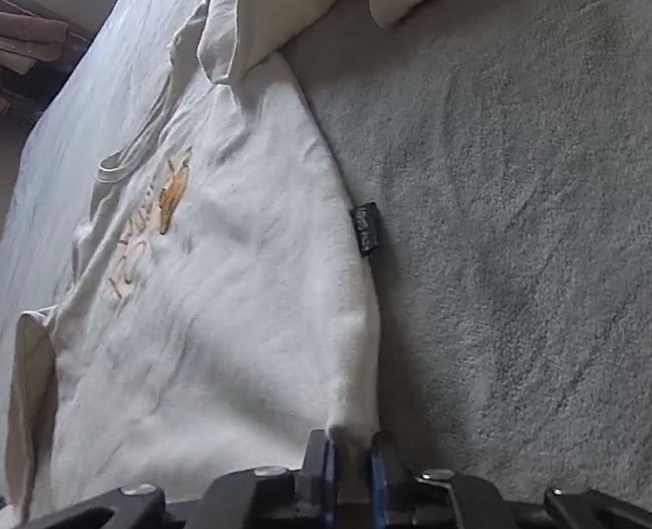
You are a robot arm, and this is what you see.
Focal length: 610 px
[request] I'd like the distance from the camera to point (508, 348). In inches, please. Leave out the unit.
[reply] 6.1
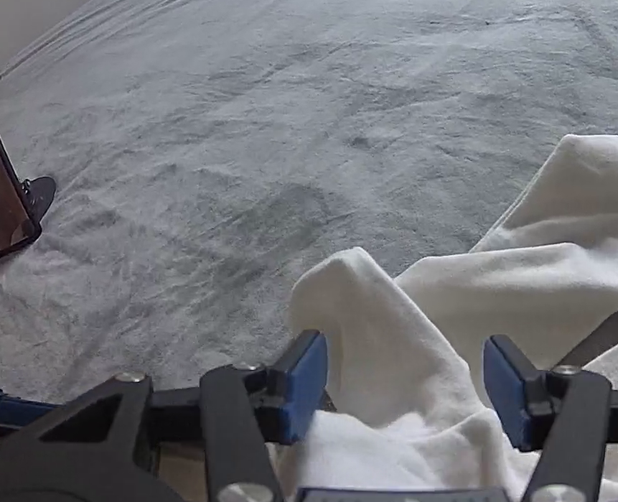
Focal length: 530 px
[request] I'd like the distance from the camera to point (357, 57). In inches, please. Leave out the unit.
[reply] 17.0
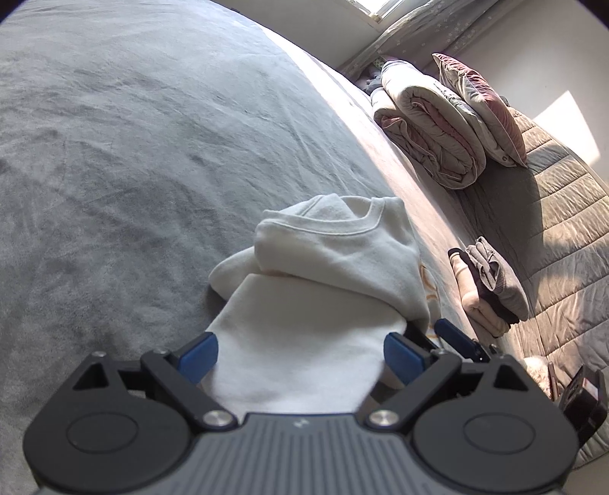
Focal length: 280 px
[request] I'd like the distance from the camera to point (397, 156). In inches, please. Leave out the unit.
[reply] 32.3
